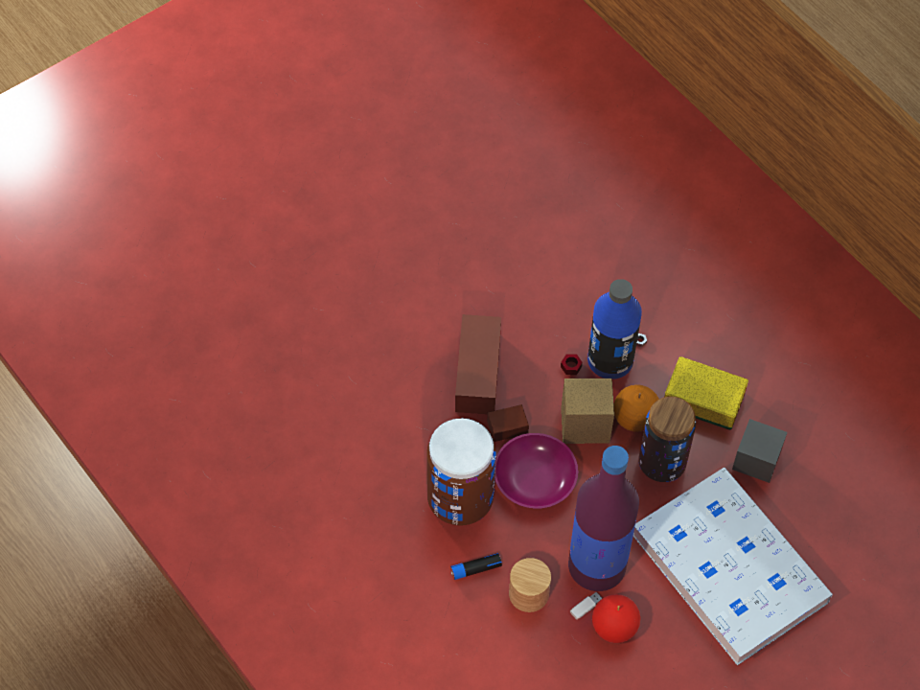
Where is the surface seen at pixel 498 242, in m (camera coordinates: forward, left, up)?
(2.760, -0.056, 0.147)

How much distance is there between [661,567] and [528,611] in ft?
0.606

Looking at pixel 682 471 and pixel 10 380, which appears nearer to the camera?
pixel 682 471

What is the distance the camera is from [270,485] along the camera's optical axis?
2554 mm

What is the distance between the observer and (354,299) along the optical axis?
8.881 feet

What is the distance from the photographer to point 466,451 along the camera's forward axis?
241.8 cm

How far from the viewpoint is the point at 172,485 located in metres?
2.552

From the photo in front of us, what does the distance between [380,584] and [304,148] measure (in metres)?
0.715

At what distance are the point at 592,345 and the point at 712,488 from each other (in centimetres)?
25.5

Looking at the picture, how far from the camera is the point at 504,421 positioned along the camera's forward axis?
8.463 ft

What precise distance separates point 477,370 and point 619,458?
402 millimetres

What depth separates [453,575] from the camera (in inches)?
97.34

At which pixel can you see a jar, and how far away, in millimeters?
(667,439), 2459 millimeters

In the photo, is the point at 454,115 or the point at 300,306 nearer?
the point at 300,306

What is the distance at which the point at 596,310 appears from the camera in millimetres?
2546

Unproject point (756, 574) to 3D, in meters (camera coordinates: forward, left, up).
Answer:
(2.463, -0.382, -0.295)

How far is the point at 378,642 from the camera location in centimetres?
243.9
